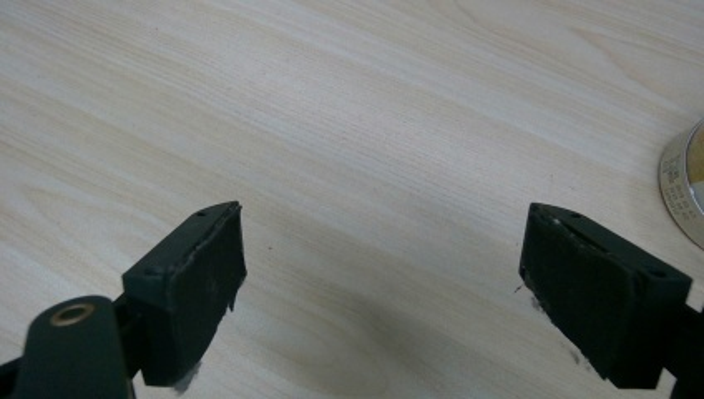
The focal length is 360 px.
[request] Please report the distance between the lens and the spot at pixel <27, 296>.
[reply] Roughly 147 mm.
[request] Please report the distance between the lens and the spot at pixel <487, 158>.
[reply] Roughly 167 mm.
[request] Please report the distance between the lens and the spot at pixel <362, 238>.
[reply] Roughly 155 mm.
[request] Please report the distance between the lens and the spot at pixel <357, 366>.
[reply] Roughly 140 mm.
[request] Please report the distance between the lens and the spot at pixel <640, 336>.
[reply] Roughly 62 mm.
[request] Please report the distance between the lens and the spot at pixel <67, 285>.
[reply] Roughly 148 mm.
